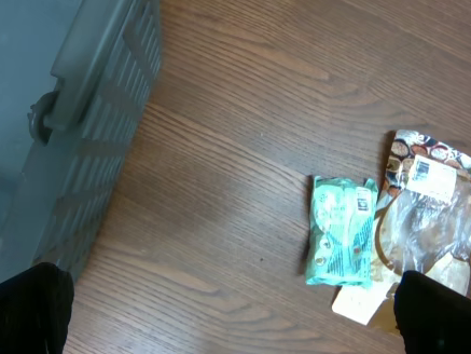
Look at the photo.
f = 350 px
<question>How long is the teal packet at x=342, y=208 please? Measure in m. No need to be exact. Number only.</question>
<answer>0.12</answer>
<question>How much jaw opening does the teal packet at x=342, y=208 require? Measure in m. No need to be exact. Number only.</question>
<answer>0.07</answer>
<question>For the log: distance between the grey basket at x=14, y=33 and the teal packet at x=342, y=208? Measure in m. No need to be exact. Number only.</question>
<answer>0.41</answer>
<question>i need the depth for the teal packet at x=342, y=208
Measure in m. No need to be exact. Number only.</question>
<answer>0.39</answer>
